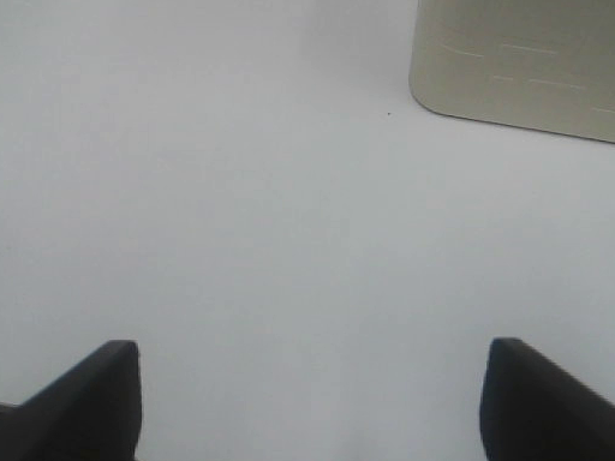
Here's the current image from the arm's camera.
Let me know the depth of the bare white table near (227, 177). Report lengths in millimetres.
413 millimetres
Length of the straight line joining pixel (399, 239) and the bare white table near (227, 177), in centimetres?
12.4 centimetres
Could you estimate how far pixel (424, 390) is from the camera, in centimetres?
33.8 centimetres
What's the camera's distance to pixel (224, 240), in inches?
15.2 inches
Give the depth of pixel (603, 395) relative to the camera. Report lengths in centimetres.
34.0 centimetres
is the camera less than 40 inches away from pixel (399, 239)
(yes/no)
yes
